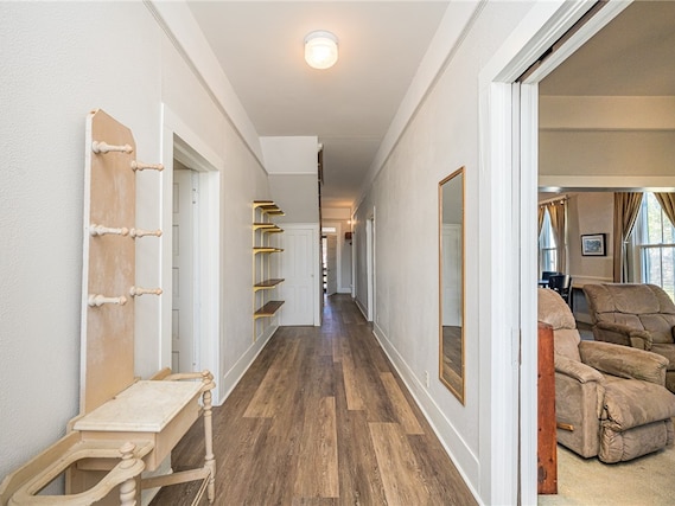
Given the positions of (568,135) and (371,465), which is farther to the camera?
(568,135)

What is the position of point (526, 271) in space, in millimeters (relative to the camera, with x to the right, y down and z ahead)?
(875, 88, 1538)

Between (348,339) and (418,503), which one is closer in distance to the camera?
(418,503)

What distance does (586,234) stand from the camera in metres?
6.42

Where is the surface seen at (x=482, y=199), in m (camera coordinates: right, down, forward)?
(0.74, -0.28, 1.69)

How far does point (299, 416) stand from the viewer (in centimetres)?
260

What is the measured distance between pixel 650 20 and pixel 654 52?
472 millimetres

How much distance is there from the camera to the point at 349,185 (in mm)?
7549

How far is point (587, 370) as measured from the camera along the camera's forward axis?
2080 mm

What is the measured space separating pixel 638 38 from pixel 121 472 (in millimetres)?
3685

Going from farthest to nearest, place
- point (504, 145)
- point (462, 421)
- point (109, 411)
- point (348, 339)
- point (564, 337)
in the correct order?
point (348, 339)
point (564, 337)
point (462, 421)
point (504, 145)
point (109, 411)

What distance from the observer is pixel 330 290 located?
1123cm

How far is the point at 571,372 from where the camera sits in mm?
2093

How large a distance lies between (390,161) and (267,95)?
1747 millimetres

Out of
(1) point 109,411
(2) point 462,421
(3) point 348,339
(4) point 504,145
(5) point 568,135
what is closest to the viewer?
(1) point 109,411

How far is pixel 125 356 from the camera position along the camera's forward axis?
53.5 inches

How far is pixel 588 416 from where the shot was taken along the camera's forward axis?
2.06 meters

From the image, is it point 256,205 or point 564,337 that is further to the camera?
point 256,205

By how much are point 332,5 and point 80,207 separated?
196 centimetres

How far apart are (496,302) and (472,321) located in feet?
1.21

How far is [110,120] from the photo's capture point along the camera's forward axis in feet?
4.12

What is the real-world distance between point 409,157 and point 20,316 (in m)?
3.08

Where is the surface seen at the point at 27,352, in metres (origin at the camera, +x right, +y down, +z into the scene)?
(-0.96, 0.31, 0.95)
